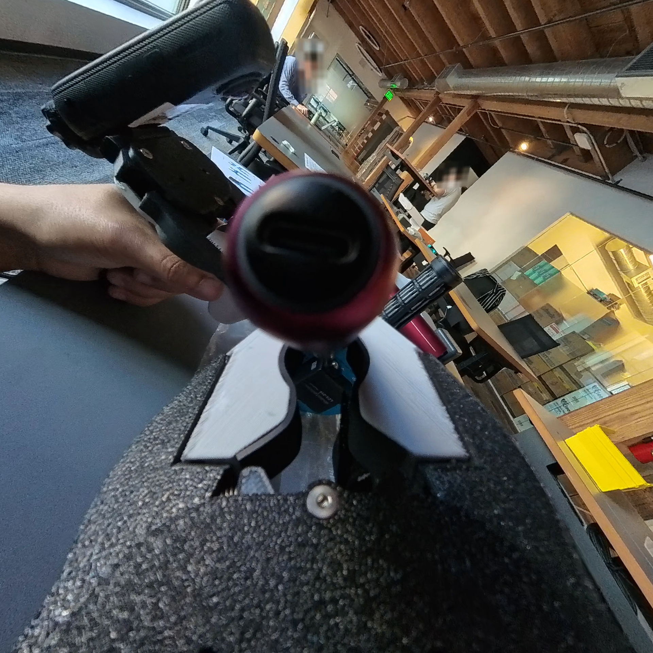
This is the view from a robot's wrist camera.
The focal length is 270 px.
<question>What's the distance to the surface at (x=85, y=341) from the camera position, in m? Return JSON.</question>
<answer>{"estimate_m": 0.193}</answer>
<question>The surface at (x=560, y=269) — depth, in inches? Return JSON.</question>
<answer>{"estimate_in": 167.0}</answer>
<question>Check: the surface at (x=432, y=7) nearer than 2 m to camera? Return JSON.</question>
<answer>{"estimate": false}</answer>
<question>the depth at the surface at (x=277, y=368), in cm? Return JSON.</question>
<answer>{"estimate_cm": 8.7}</answer>
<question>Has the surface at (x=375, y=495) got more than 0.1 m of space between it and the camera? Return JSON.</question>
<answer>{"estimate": false}</answer>
